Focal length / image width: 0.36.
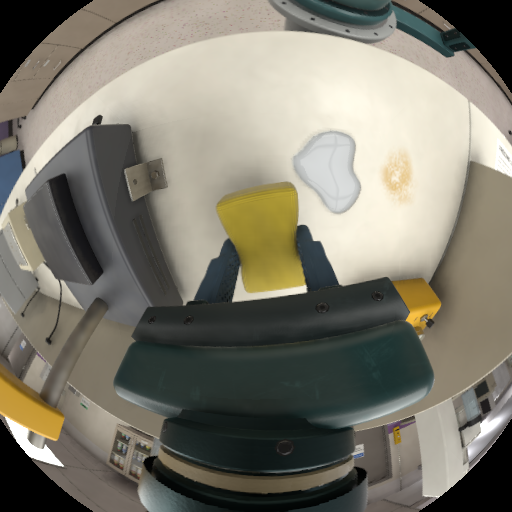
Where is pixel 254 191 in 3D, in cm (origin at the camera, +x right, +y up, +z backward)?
(-0.1, 4.4, -12.0)

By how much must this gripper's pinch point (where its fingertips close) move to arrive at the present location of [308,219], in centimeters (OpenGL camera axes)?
(4.8, 2.8, -3.9)

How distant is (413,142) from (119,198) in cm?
31.3

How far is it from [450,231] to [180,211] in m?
0.40

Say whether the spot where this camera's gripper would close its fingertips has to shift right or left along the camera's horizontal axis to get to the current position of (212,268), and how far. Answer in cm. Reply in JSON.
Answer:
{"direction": "left", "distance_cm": 3.8}

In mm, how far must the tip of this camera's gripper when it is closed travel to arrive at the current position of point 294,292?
129

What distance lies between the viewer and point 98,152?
0.307 ft

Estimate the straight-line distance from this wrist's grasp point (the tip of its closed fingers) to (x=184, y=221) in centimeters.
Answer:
11.0

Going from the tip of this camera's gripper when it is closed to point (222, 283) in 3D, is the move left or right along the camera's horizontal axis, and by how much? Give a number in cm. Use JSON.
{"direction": "left", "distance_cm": 2.9}

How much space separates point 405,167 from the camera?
0.14 metres

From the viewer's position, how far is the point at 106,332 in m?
0.33

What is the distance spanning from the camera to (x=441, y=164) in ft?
0.41

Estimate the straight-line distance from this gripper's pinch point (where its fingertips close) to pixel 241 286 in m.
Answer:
0.12

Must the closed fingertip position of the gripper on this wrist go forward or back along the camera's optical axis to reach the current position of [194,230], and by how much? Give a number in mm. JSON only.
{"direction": "forward", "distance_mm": 56}

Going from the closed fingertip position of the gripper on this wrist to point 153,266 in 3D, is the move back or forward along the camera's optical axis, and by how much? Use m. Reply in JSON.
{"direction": "forward", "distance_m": 0.035}

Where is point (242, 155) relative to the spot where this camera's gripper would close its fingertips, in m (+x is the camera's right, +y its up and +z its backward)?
(-0.022, 0.085, -0.006)

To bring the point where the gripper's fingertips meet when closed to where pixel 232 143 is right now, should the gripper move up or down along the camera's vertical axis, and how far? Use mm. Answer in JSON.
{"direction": "up", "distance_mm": 96}

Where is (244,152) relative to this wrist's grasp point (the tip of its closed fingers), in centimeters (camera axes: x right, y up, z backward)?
(-2.0, 8.7, -0.4)

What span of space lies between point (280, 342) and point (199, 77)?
217mm

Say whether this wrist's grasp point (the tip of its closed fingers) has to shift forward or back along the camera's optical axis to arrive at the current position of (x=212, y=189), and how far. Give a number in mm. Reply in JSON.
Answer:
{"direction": "forward", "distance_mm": 27}
